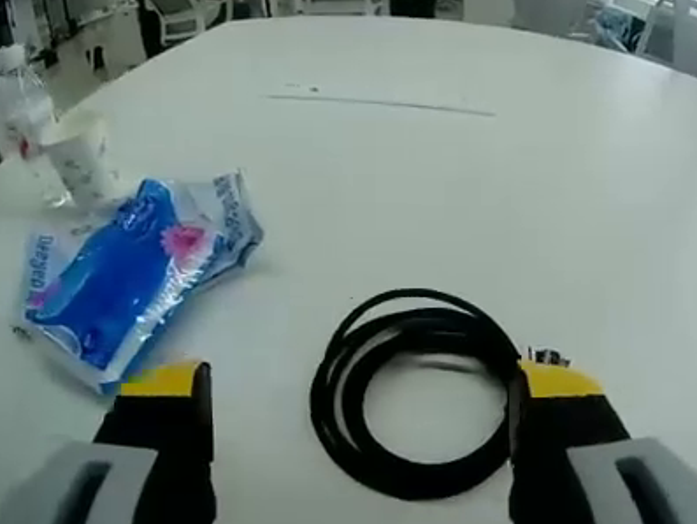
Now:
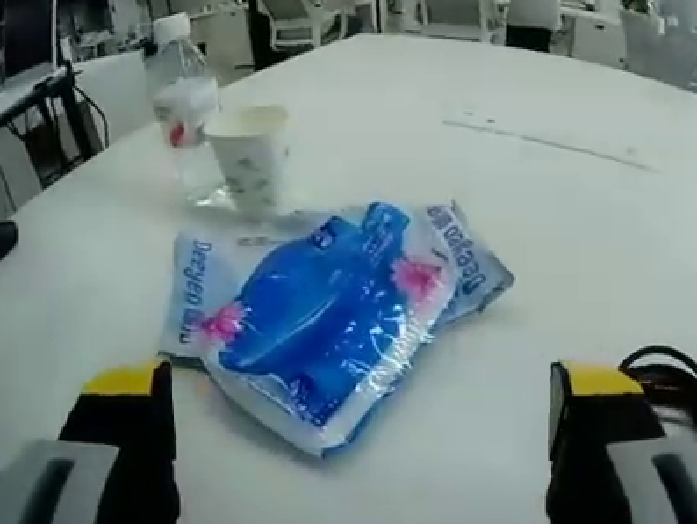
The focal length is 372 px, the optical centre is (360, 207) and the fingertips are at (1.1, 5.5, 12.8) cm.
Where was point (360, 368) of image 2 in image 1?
[133, 319]
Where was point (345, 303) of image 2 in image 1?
[131, 269]
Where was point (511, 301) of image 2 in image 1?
[278, 254]
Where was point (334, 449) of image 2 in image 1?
[110, 384]
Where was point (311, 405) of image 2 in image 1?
[98, 352]
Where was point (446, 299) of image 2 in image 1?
[206, 256]
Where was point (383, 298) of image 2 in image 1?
[157, 261]
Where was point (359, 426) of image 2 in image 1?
[130, 365]
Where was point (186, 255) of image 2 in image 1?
[33, 249]
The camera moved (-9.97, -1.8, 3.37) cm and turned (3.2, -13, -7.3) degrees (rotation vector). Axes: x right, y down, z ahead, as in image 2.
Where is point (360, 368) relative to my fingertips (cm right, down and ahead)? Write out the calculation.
Same point in image 1: (133, 319)
Lens distortion: too large to triangulate
Estimated depth ≈ 17.1 cm
Right of the camera ≈ 0.0 cm
Down from the camera ≈ 7.9 cm
Offset = (right, down, depth) − fingertips = (0.0, 7.9, 17.1) − (1.1, 5.5, 12.8) = (-1.1, 2.4, 4.3) cm
If I closed now, would that point be between the fingertips? no
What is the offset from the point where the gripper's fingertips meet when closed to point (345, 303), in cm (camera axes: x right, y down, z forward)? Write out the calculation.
Same point in image 1: (131, 269)
Lens distortion: too large to triangulate
Estimated depth ≈ 18.1 cm
Right of the camera = (x − centre x) × depth / focal length = (345 − 360) × 18.1 / 372 = -0.7 cm
Down from the camera = (y − centre y) × depth / focal length = (303 − 207) × 18.1 / 372 = 4.7 cm
Offset = (right, down, depth) − fingertips = (-0.7, 4.7, 18.1) − (1.1, 5.5, 12.8) = (-1.8, -0.8, 5.3) cm
If I closed now, would that point be between the fingertips? no
